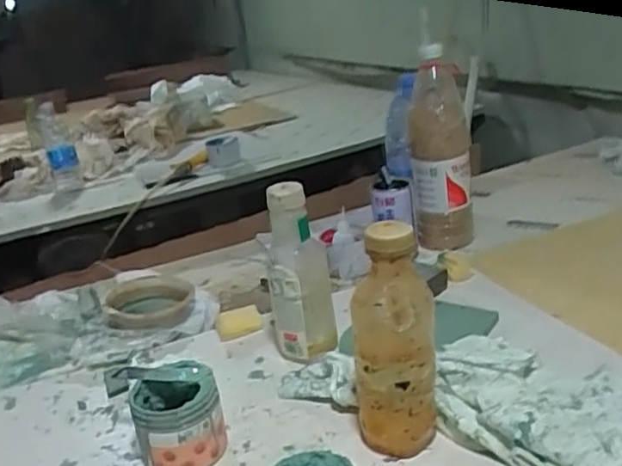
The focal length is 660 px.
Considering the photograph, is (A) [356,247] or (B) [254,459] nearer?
(B) [254,459]

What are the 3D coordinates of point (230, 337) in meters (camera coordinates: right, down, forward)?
(-0.100, 0.131, 0.822)

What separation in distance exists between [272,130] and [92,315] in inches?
50.76

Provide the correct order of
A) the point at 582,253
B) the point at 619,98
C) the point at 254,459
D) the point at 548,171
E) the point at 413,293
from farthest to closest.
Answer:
the point at 619,98, the point at 548,171, the point at 582,253, the point at 254,459, the point at 413,293

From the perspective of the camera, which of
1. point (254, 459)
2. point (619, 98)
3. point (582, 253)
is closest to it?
point (254, 459)

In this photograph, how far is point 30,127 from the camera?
2021 millimetres

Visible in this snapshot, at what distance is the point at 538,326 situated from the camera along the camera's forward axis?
0.785 metres

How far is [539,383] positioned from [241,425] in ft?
0.972

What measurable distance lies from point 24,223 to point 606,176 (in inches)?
47.10

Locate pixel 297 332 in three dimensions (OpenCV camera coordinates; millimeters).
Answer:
(-16, 111, 738)

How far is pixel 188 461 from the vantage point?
60.2 cm

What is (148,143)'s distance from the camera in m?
1.804

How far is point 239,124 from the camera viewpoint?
2.219 meters

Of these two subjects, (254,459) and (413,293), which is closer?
(413,293)

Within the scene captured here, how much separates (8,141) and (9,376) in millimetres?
1604

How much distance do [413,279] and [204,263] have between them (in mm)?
645

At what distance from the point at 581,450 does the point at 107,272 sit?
0.796m

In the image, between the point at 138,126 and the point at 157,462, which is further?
the point at 138,126

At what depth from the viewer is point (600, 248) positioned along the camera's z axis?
96.6cm

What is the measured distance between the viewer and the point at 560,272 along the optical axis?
928mm

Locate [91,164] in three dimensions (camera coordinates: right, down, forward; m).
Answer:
(-0.580, -0.181, 1.726)

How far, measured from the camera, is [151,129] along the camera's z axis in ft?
6.083

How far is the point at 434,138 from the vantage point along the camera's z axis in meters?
0.960
